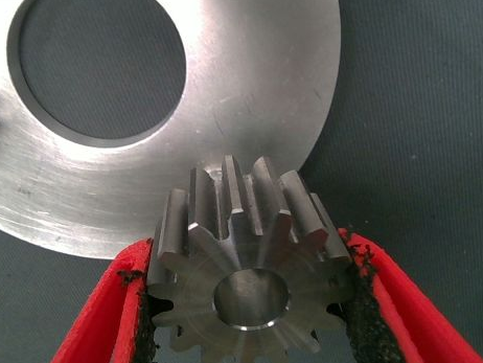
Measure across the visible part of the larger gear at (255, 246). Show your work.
True size: about 4.2 cm
Edges: (236, 357), (270, 163)
Size in pixels = sqrt((270 - 236)^2 + (357 - 163)^2) = 197 px
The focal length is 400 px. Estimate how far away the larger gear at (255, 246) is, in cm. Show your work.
Distance = focal length * true size / size in pixels = 400 * 4.2 / 197 = 8.5 cm
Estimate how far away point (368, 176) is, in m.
0.138
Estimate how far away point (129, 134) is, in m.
0.130
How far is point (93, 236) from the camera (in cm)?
14.0
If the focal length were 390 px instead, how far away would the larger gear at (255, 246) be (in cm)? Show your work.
Distance = focal length * true size / size in pixels = 390 * 4.2 / 197 = 8.3 cm
